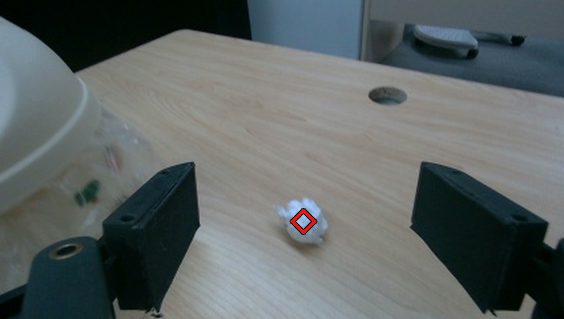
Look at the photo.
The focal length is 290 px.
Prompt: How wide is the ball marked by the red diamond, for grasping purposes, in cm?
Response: 2.9 cm.

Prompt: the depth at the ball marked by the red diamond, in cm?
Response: 21.8 cm.

